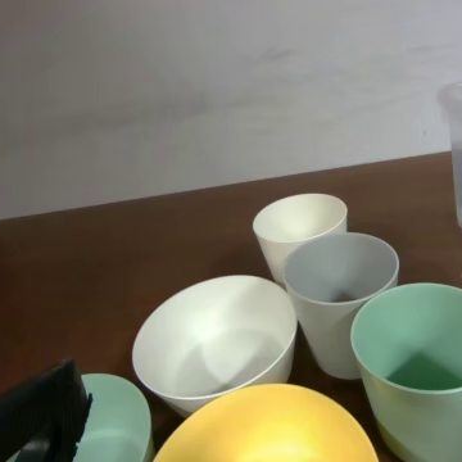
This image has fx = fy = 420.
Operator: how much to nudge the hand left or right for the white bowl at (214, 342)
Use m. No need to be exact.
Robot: Left by 0.06 m
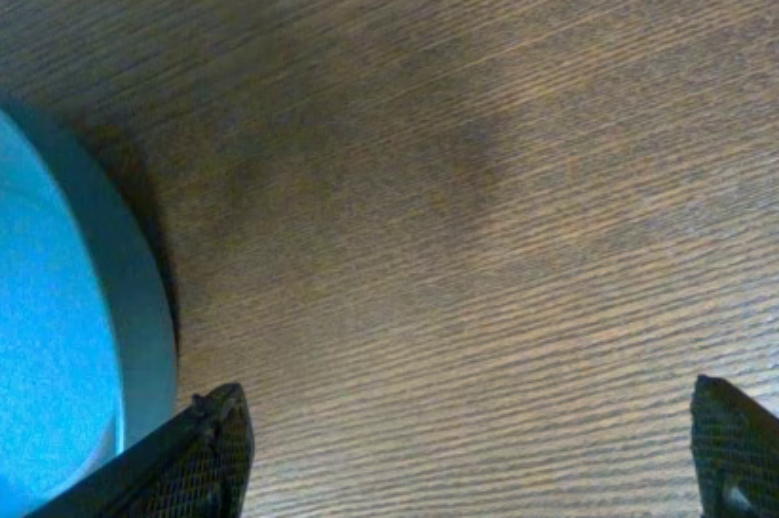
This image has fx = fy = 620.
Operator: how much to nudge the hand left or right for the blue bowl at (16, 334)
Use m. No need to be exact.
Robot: Left by 0.16 m
